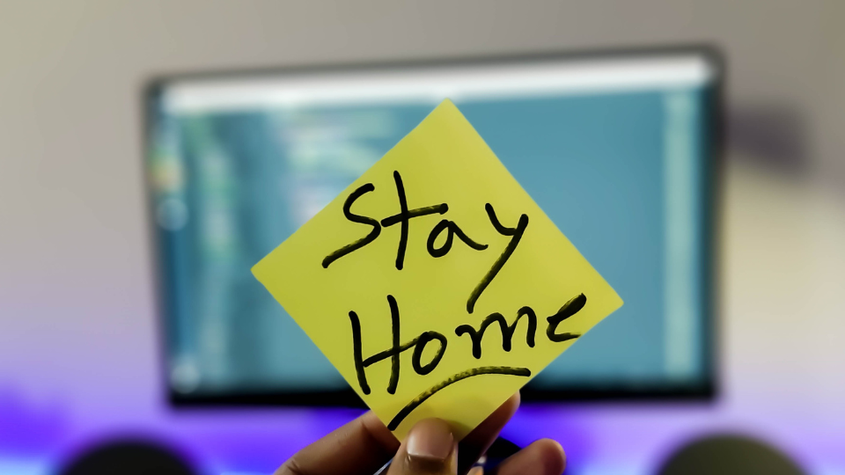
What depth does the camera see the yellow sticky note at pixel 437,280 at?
17.2 cm.
